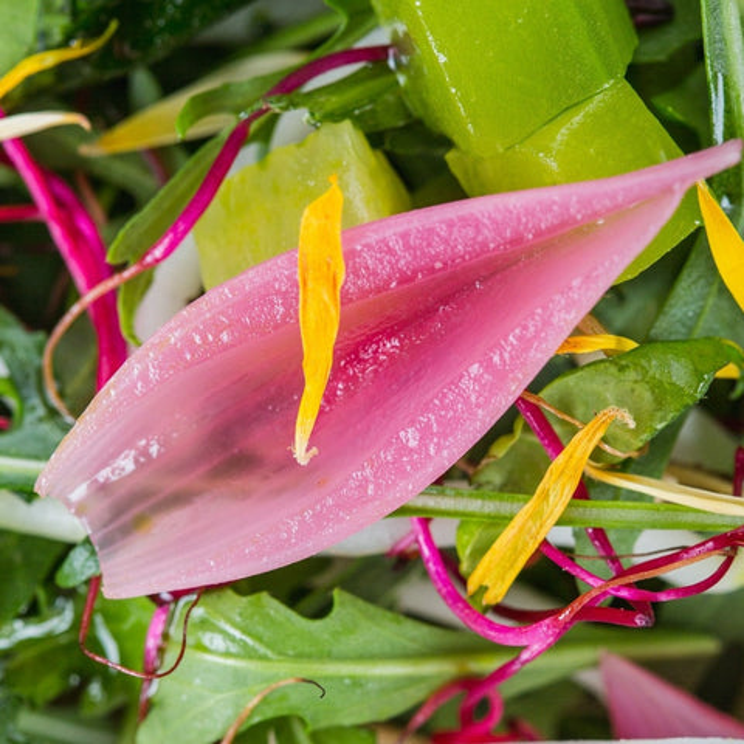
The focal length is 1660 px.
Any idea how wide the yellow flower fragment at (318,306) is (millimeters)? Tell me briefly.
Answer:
Probably around 2 millimeters.
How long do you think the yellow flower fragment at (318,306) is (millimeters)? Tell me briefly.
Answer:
About 15 millimeters.
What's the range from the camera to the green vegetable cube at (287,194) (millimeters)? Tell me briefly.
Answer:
Estimated at 98 millimeters.
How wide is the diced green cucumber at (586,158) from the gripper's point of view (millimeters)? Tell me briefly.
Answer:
My estimate is 13 millimeters.
